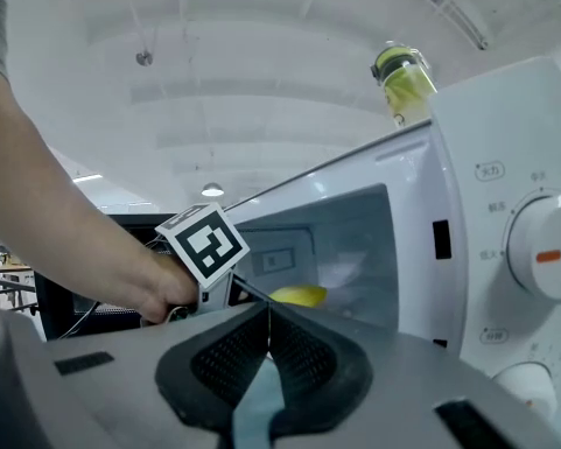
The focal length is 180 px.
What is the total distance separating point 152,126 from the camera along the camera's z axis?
2.919m

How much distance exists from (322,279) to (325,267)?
36 mm

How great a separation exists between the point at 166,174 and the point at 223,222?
559.0cm

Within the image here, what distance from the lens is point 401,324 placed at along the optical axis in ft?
0.345

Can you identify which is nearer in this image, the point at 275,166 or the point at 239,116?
the point at 239,116

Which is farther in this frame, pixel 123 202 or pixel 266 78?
pixel 123 202

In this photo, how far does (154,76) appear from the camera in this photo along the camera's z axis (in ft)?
6.049

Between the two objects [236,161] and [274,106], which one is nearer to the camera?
[274,106]

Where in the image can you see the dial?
(548, 246)

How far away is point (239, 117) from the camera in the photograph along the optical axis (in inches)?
128.05

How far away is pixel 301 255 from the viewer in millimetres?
468

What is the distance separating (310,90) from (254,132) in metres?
1.631

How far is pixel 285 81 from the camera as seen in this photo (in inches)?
98.19

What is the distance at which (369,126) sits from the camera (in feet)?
12.791

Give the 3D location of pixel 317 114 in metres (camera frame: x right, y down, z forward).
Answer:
(0.845, -2.405, 3.439)

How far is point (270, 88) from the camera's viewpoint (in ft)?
8.602

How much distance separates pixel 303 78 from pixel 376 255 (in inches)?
131.13

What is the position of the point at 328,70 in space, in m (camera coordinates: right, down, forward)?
(0.831, -2.553, 2.294)
